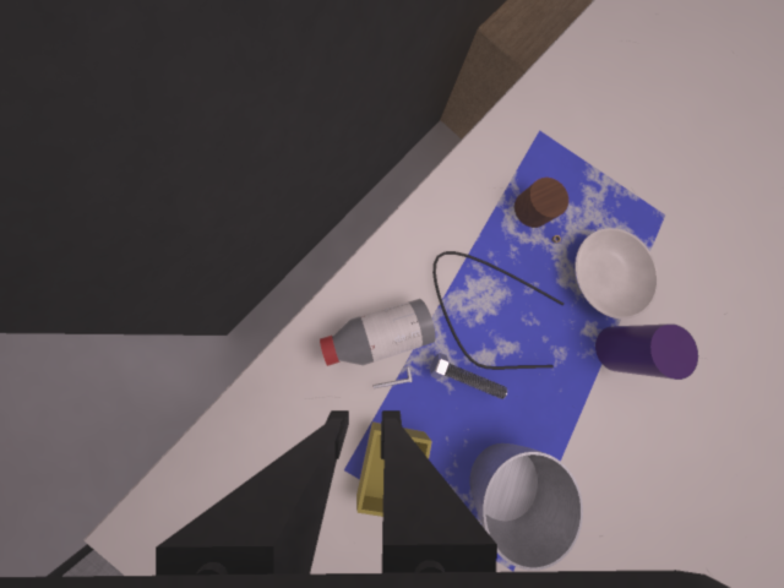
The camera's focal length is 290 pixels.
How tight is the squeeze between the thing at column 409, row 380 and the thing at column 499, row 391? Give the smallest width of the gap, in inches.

0.9

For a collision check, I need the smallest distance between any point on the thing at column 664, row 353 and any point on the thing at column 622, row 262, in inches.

0.3

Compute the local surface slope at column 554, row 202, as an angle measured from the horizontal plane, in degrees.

0

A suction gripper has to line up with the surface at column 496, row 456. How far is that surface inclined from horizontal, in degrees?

80

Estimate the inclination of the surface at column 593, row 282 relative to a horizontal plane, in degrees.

1

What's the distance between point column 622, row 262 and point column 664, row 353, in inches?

5.5

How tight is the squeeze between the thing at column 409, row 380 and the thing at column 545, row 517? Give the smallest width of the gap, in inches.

4.4

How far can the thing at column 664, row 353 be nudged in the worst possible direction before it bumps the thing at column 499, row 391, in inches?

5.5

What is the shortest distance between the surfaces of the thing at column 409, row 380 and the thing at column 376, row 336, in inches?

1.0

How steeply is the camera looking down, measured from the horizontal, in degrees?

78

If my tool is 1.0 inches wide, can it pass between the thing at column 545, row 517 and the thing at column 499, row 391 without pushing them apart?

yes

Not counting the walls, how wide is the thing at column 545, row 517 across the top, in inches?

3.9

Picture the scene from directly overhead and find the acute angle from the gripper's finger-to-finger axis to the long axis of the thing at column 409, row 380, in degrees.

10

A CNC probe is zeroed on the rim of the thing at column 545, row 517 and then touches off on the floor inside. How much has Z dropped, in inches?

2.1

